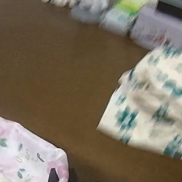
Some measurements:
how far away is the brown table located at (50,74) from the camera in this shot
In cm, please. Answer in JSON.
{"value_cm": 34.2}

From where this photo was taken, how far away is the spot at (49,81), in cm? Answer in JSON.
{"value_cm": 33.0}

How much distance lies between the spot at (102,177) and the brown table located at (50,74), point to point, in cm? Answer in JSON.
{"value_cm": 16.7}

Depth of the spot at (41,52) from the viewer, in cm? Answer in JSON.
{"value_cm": 37.8}

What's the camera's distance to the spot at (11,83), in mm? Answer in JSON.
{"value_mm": 319}

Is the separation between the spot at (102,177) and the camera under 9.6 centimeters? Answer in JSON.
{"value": false}

